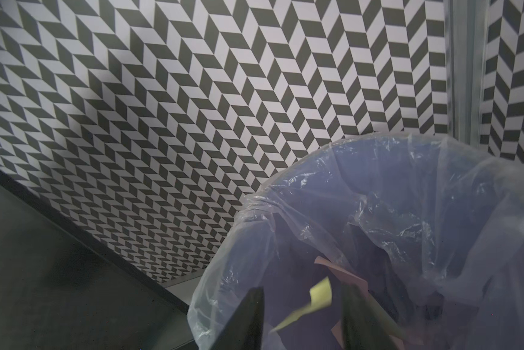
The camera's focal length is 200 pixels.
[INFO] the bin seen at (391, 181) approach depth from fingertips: 136 mm
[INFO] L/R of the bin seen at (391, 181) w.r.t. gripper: right
